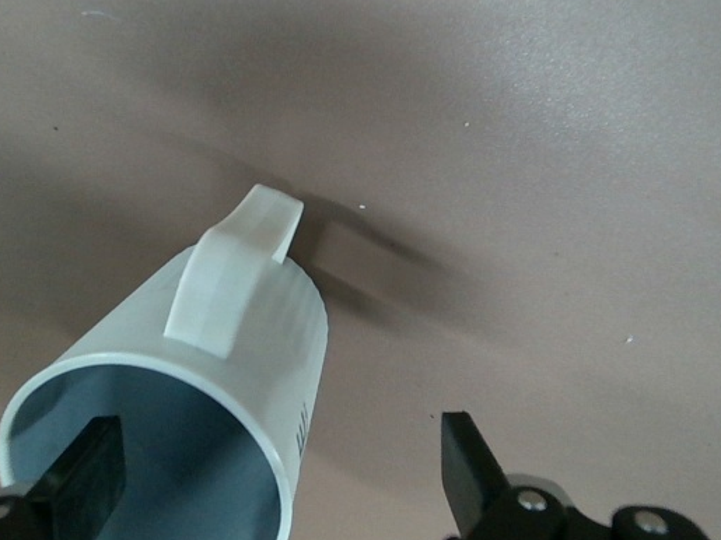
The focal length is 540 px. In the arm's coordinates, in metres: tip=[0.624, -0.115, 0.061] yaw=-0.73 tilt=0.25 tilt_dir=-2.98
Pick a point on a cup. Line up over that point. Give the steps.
Cup: pixel (206, 361)
Spot straight below the gripper: (299, 374)
Offset right in the image ≈ -0.015 m
Offset up in the image ≈ 0.031 m
Image right, in the arm's axes = (cos(yaw), sin(yaw)) = (cos(-0.73), sin(-0.73)) = (0.745, -0.667)
Image up, in the arm's axes = (-sin(yaw), cos(yaw)) = (0.667, 0.745)
Move = offset right × image right + offset up × image up = -0.015 × (0.745, -0.667) + 0.031 × (0.667, 0.745) = (0.010, 0.033) m
New position = tip + move = (0.624, -0.115) + (0.010, 0.033) = (0.634, -0.082) m
Distance to move = √(0.010² + 0.033²) = 0.034 m
Lined up to begin with (within 0.02 m)? 0.034 ≥ 0.02, so no
